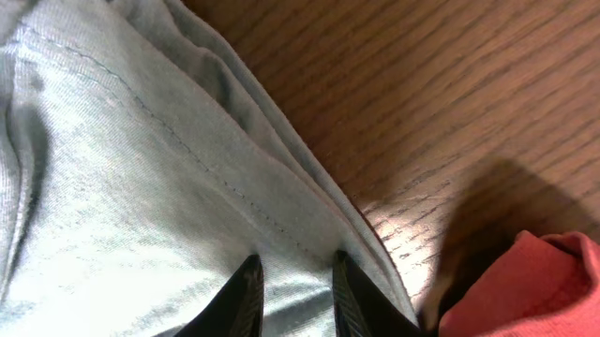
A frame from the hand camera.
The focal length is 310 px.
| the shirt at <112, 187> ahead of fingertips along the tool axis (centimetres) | 0.7 |
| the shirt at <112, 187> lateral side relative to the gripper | left |
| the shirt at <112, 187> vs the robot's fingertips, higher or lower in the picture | higher |
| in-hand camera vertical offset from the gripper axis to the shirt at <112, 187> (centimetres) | up by 2.8 |
